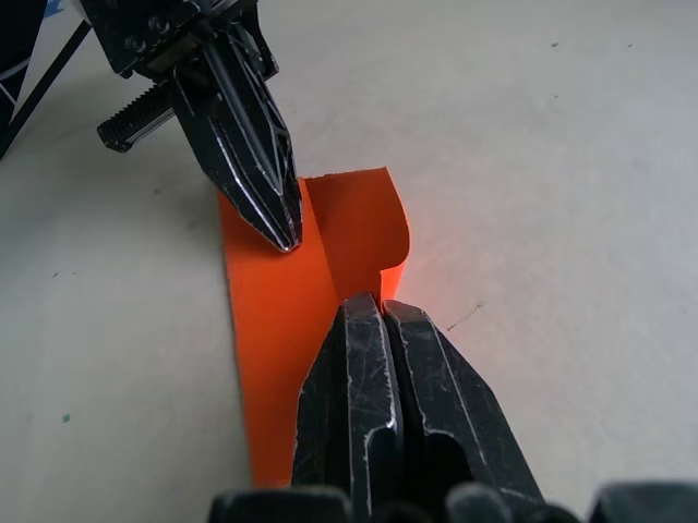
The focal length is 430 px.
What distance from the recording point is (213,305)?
0.516 ft

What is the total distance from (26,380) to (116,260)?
0.180ft

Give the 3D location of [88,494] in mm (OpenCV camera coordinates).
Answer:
(-77, 70, 126)

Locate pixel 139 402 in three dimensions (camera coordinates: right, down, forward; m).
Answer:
(-0.069, 0.047, 0.141)

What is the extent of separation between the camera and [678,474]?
0.096 meters

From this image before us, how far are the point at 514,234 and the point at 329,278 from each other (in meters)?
0.064

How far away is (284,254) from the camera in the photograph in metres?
0.158

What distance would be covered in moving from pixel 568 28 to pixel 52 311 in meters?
0.263

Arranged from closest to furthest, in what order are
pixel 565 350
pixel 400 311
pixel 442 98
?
pixel 400 311
pixel 565 350
pixel 442 98

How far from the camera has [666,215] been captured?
133 millimetres

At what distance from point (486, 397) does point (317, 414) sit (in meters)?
0.026

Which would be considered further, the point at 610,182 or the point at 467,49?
the point at 467,49

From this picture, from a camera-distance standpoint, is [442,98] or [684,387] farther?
[442,98]

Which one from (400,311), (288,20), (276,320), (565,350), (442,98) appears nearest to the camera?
(400,311)

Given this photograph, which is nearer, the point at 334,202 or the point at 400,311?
the point at 400,311

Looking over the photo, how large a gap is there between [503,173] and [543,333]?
0.067 m

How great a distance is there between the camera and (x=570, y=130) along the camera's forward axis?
16.5 cm

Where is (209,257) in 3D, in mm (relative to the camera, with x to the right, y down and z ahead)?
(-56, -1, 172)

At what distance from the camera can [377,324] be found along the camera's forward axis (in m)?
0.077

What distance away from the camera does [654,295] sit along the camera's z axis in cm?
12.0

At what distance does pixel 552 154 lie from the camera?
0.526 ft

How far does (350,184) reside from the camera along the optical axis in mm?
154

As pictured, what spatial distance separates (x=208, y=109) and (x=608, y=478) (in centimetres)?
15.8
